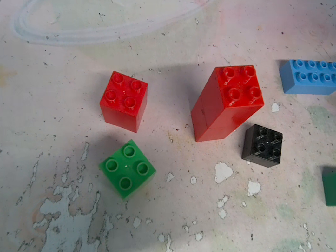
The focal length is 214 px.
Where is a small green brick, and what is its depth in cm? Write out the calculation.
Pixel: (127, 168)
Edges: (114, 153), (140, 185)
Span in pixels = √((140 - 114)² + (185 - 153)²) = 41 px
Physical span ≈ 3.1 cm
Distance = focal length × physical span / span in pixels = 214 × 3.1 / 41 = 16.2 cm
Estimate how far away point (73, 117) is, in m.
0.21
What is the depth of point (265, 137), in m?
0.21
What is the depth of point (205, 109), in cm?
18.3
